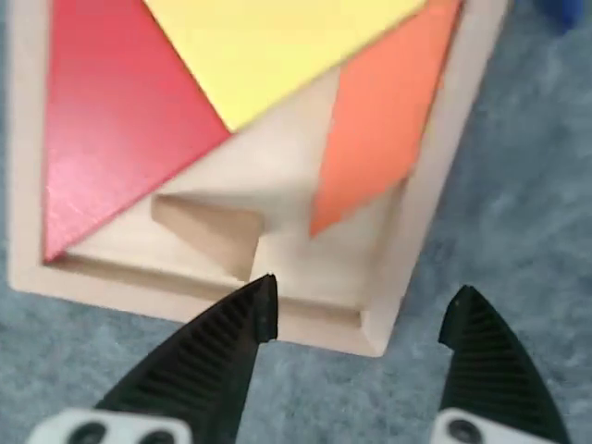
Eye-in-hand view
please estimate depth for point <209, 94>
That's 11.6 centimeters.
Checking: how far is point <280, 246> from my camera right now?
Looks like 13.7 centimeters.
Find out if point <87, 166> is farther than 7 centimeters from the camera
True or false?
True.
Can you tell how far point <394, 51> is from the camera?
That's 11.4 centimeters.
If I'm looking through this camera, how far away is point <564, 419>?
Looks like 15.7 centimeters.
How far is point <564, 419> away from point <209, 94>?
Straight line: 17.2 centimeters.
